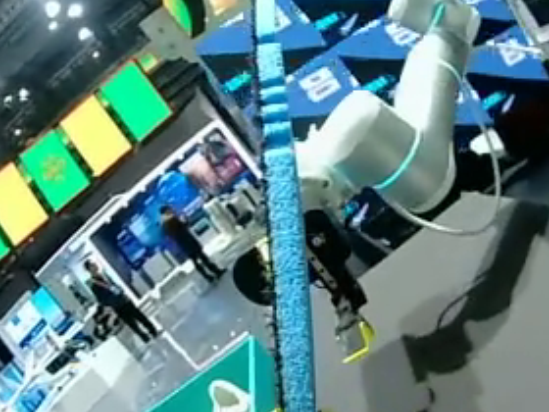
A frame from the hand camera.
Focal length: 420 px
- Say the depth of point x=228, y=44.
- Looking through the camera, point x=228, y=44 is about 2229 millimetres away.
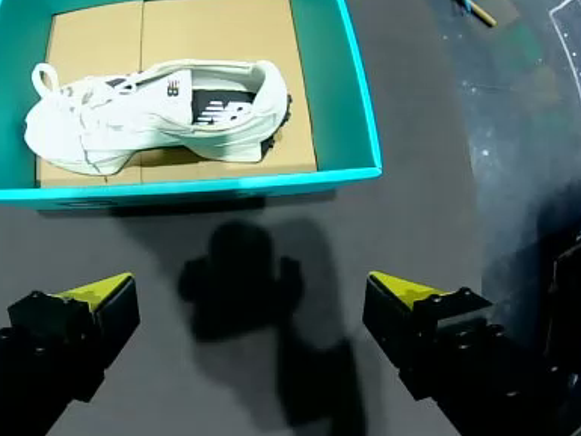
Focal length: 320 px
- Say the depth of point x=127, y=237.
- Looking through the camera, point x=127, y=237 is about 333 millimetres away.
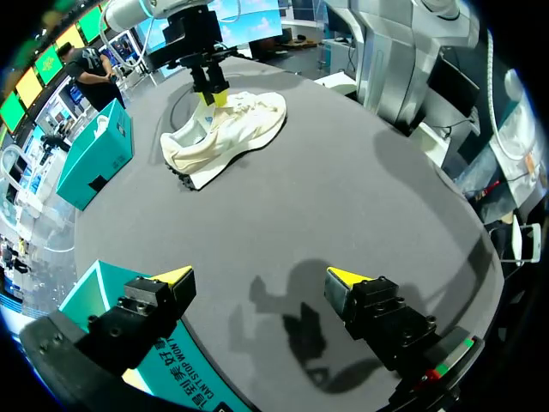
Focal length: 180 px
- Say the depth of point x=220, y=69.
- Looking through the camera, point x=220, y=69 is about 218 millimetres away.
